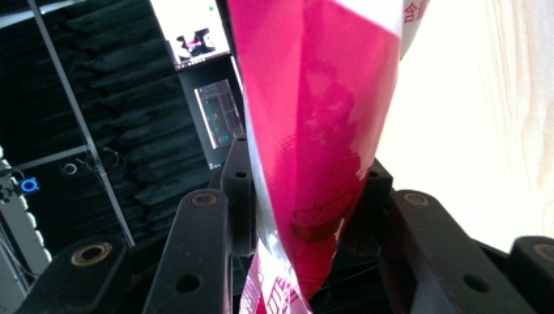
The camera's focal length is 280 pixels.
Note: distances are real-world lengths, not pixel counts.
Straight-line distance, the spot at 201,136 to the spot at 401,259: 3.42 m.
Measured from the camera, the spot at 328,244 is 0.08 m away.
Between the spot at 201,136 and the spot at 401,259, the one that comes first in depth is the spot at 401,259.
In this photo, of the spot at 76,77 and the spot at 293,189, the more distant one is the spot at 76,77.
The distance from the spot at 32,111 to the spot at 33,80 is 0.37 m.
